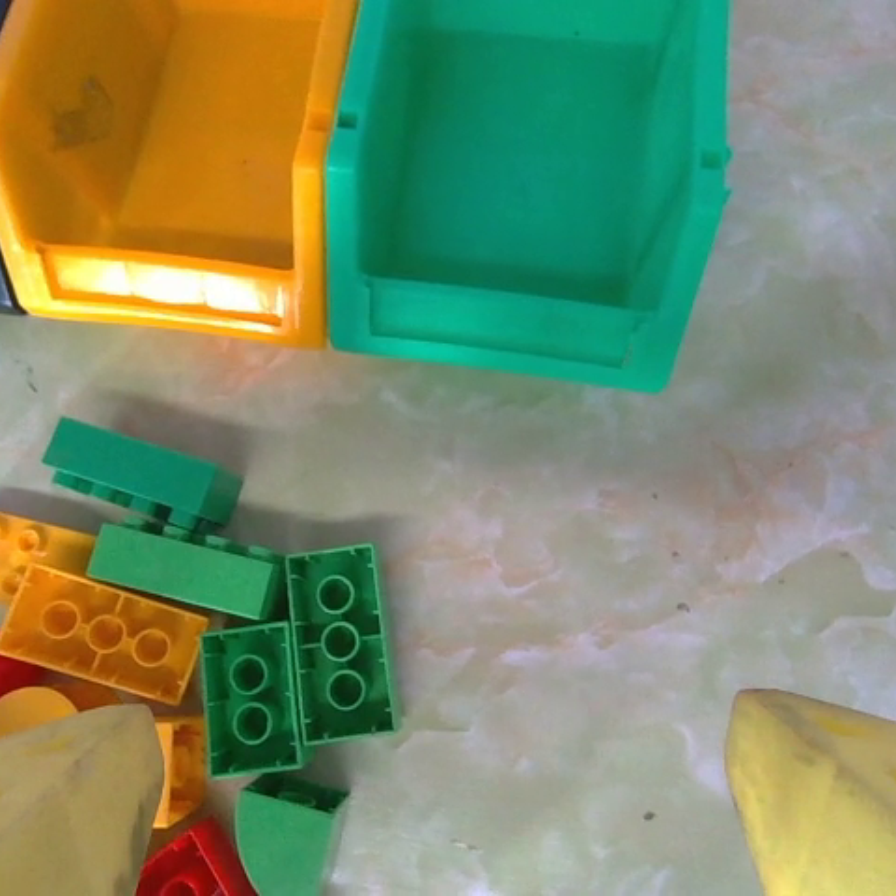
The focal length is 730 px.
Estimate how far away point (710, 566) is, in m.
0.265
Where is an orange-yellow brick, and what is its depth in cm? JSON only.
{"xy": [77, 626], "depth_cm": 24.9}
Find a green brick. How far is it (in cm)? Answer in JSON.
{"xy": [182, 490], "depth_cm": 25.4}
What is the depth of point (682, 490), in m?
0.273
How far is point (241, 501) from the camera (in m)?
0.284
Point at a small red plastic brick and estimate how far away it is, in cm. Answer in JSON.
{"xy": [196, 863], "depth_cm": 23.4}
